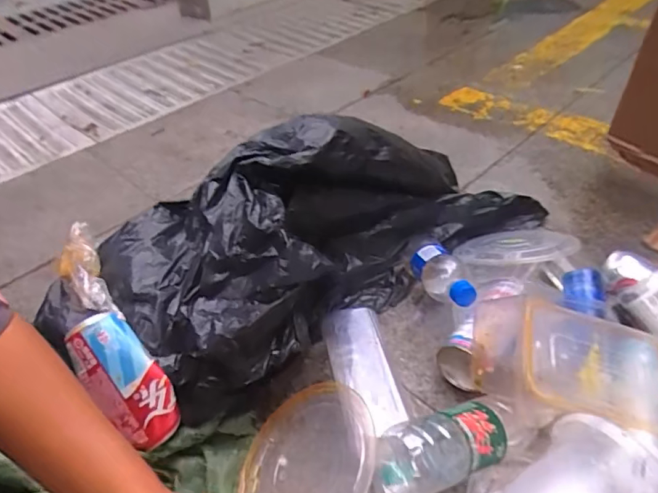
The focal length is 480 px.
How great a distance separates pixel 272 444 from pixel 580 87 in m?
1.103

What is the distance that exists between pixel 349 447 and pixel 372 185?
0.333 meters

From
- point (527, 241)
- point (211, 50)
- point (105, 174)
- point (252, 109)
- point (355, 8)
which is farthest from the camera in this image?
point (355, 8)

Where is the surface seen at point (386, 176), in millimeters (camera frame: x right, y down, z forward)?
(80, -98, 671)

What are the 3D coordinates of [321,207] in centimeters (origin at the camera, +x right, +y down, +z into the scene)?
(-1.0, -5.2, 64.1)

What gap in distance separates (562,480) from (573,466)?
0.016 meters

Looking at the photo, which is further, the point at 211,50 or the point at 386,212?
the point at 211,50

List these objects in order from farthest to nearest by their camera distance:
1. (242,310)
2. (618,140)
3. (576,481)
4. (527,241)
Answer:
(618,140), (527,241), (242,310), (576,481)

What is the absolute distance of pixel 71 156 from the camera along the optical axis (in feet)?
3.447

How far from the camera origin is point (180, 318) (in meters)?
0.519

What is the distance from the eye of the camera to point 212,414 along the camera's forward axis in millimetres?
516

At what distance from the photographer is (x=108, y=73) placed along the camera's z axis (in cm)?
142.4

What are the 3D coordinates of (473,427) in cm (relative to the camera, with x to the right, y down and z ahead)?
(13.8, 17.3, 46.1)

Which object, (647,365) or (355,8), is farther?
(355,8)

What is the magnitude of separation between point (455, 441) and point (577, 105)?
99.0cm

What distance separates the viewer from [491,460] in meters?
0.460

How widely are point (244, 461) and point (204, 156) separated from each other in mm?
739

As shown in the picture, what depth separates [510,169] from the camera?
941 millimetres

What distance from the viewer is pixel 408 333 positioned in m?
0.671

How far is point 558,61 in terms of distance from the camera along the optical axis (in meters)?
1.335

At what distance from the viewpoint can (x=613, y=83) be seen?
1.221 metres

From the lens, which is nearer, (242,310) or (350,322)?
(242,310)

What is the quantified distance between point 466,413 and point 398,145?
370mm
